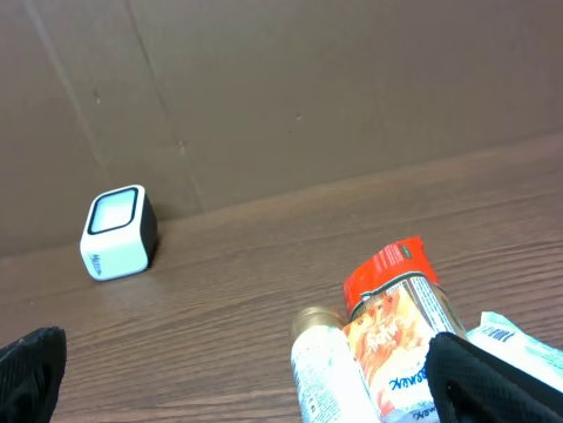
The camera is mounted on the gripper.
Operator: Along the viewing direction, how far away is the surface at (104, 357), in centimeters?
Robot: 38.1 centimeters
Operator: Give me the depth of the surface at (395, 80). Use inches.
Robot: 22.7 inches
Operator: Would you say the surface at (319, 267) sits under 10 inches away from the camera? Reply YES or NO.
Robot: NO
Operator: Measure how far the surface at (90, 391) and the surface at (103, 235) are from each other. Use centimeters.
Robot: 22.2 centimeters
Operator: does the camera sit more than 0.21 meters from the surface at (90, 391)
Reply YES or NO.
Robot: YES
